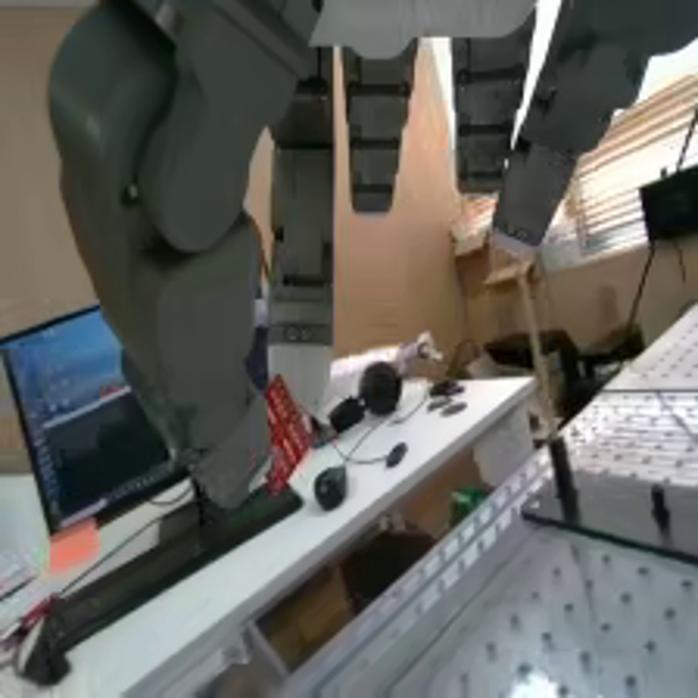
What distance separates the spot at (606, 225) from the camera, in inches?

110

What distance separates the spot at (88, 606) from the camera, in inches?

28

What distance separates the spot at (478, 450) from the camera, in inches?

35

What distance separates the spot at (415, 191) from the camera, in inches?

138

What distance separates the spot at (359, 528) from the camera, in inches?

27

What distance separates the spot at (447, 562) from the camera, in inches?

15

